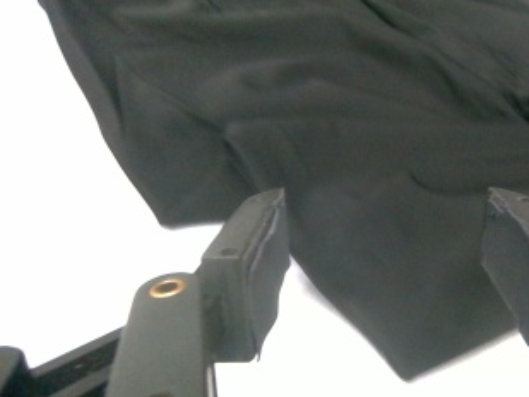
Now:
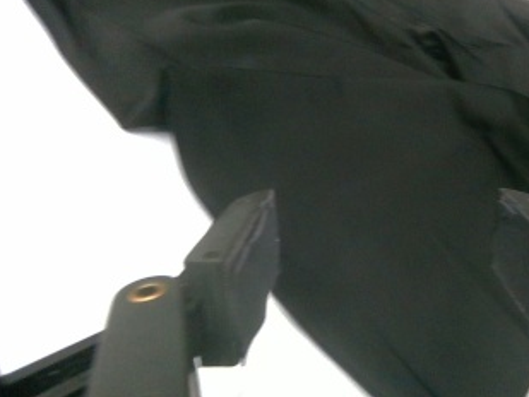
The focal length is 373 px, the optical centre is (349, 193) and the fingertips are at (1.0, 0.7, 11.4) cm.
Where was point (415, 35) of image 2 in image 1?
[511, 96]
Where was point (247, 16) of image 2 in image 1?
[314, 76]
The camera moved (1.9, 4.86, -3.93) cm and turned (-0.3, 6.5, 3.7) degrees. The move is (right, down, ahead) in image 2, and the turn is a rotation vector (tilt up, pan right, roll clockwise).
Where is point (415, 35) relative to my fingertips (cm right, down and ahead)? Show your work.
Same point in image 1: (511, 96)
Lens distortion: small
Without the rotation = (511, 96) rotated by (0.3, -6.5, -3.7) degrees = (457, 89)
Shift in y = 89 − 35 = 54 px
Pixels from centre = 89 − 193 = -104 px
Depth = (focal length × move down − pixels from centre × move ahead) / shift = (373 × 4.86 − (-104) × (-3.93)) / 54 = (1812.78 − 408.72) / 54 = 1404.06 / 54 = 26.0 cm
Right of the camera = (x − centre x) × depth / focal length = (415 − 349) × 26.0 / 373 = 4.6 cm
Down from the camera = (y − centre y) × depth / focal length = (35 − 193) × 26.0 / 373 = -11.0 cm
From the fingertips = (right, down, depth) − fingertips = (4.6, -11.0, 26.0) − (1.0, 0.7, 11.4) = (3.6, -11.7, 14.6) cm
Would closing now pinch that exact spot? no
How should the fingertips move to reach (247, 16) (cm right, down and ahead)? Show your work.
Same point in image 1: (314, 76)
Lens distortion: small
Without the rotation = (314, 76) rotated by (0.3, -6.5, -3.7) degrees = (263, 76)
Shift in y = 76 − 16 = 60 px
Pixels from centre = 76 − 193 = -117 px
Depth = (focal length × move down − pixels from centre × move ahead) / shift = (373 × 4.86 − (-117) × (-3.93)) / 60 = (1812.78 − 459.81) / 60 = 1352.97 / 60 = 22.5 cm
Right of the camera = (x − centre x) × depth / focal length = (247 − 349) × 22.5 / 373 = -6.2 cm
Down from the camera = (y − centre y) × depth / focal length = (16 − 193) × 22.5 / 373 = -10.7 cm
From the fingertips = (right, down, depth) − fingertips = (-6.2, -10.7, 22.5) − (1.0, 0.7, 11.4) = (-7.2, -11.4, 11.1) cm
Would closing now pinch that exact spot? no
